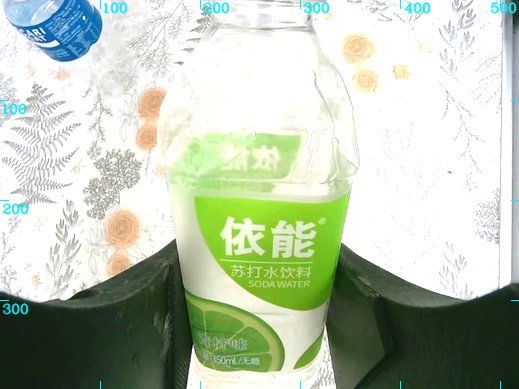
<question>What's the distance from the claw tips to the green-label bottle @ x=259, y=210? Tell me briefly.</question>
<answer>The separation between the fingertips and the green-label bottle @ x=259, y=210 measures 6.6 centimeters.</answer>
